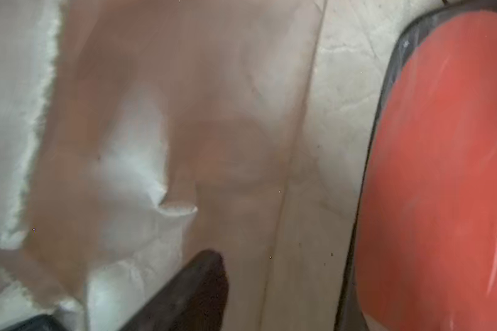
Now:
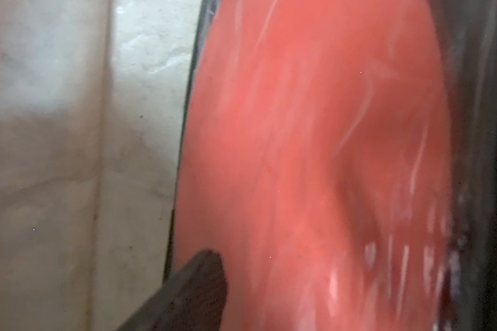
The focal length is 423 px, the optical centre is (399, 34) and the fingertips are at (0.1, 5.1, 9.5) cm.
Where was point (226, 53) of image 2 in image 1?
[404, 103]
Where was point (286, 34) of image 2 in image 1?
[449, 92]
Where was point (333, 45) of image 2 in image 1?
[481, 99]
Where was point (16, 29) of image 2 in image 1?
[262, 74]
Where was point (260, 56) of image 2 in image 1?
[429, 106]
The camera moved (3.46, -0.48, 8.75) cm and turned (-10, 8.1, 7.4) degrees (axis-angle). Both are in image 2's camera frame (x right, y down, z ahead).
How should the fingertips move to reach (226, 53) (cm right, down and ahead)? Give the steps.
Same point in image 1: (404, 103)
Lens distortion: small
With the camera's turn undone = (404, 103) rotated by (10, -8.1, -7.4) degrees = (348, 32)
Disparity in x = 348 − 226 = 122 px
Pixels from centre = 348 − 399 = -51 px
Depth = (focal length × move right − pixels from centre × move ahead) ÷ disparity = (423 × 3.46 − (-51) × 8.75) ÷ 122 = (1463.58 − (-446.25)) ÷ 122 = 1909.83 ÷ 122 = 15.7 cm
Right of the camera = (x − centre x) × depth ÷ focal length = (226 − 399) × 15.7 ÷ 423 = -6.4 cm
Down from the camera = (y − centre y) × depth ÷ focal length = (53 − 34) × 15.7 ÷ 423 = 0.7 cm
Offset = (right, down, depth) − fingertips = (-6.4, 0.7, 15.7) − (0.1, 5.1, 9.5) = (-6.5, -4.4, 6.2) cm
Between the fingers? no
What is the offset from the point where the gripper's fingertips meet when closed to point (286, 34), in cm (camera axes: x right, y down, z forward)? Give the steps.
Same point in image 1: (449, 92)
Lens distortion: small
With the camera's turn undone = (449, 92) rotated by (10, -8.1, -7.4) degrees = (391, 15)
Disparity in x = 391 − 286 = 105 px
Pixels from centre = 391 − 399 = -8 px
Depth = (focal length × move right − pixels from centre × move ahead) ÷ disparity = (423 × 3.46 − (-8) × 8.75) ÷ 105 = (1463.58 − (-70)) ÷ 105 = 1533.58 ÷ 105 = 14.6 cm
Right of the camera = (x − centre x) × depth ÷ focal length = (286 − 399) × 14.6 ÷ 423 = -3.9 cm
Down from the camera = (y − centre y) × depth ÷ focal length = (34 − 34) × 14.6 ÷ 423 = 0.0 cm
Offset = (right, down, depth) − fingertips = (-3.9, 0.0, 14.6) − (0.1, 5.1, 9.5) = (-4.0, -5.1, 5.1) cm
Between the fingers? no
